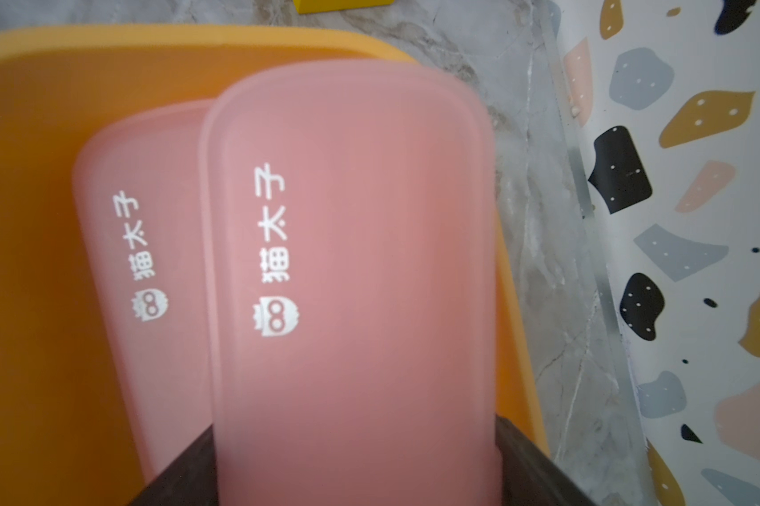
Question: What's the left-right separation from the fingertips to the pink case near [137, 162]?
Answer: left: 7.2 cm

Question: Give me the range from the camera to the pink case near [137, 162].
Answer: 9.3 cm

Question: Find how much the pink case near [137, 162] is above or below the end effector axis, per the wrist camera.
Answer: up: 7.2 cm

